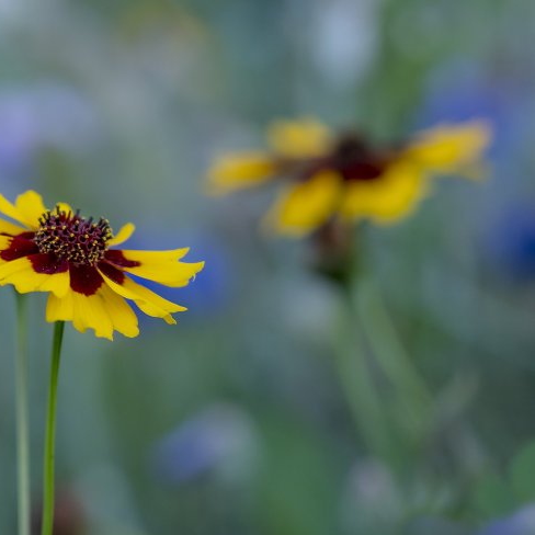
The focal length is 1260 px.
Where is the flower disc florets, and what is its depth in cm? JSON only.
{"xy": [72, 237], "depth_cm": 15.4}
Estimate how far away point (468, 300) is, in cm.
27.8
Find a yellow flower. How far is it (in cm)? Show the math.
Pixel: (349, 172)
Edges: (211, 185), (480, 157)
Size in the image = sqrt((480 - 211)**2 + (185 - 157)**2) = 270 px
Real size ~ 4.2 cm
Depth = focal length * real size / size in the image = 1260 * 4.2 / 270 = 19.6 cm
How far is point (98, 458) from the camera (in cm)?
25.9
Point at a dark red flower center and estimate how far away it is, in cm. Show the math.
Pixel: (342, 161)
Edges: (280, 168), (391, 156)
Size in the image = sqrt((391 - 280)**2 + (168 - 156)**2) = 112 px
Real size ~ 1.8 cm
Depth = focal length * real size / size in the image = 1260 * 1.8 / 112 = 20.2 cm
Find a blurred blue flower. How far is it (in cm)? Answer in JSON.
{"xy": [27, 127], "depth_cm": 29.2}
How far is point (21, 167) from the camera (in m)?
0.28
